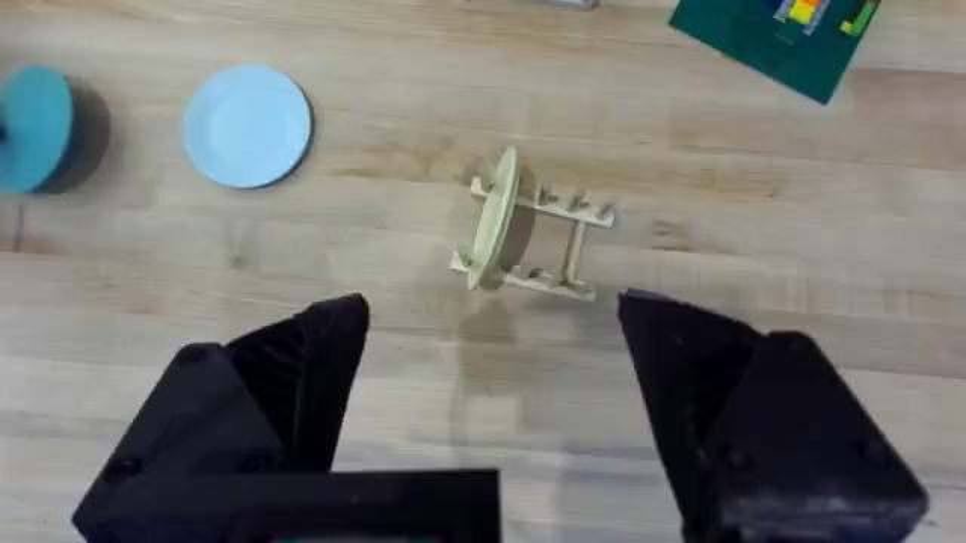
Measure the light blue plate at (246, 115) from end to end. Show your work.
Real span ≈ 11.5 cm
Edge pixels: (184, 127), (311, 127)
Span in pixels = 311 − 184 = 127 px
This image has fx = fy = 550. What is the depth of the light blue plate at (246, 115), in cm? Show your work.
Distance = focal length × real span ÷ span in pixels = 550 × 11.5 ÷ 127 = 49.8 cm
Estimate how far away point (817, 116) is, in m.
0.497
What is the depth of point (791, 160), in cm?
49.2
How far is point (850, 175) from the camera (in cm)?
49.0
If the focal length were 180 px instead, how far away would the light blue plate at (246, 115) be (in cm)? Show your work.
Distance = focal length × real span ÷ span in pixels = 180 × 11.5 ÷ 127 = 16.3 cm
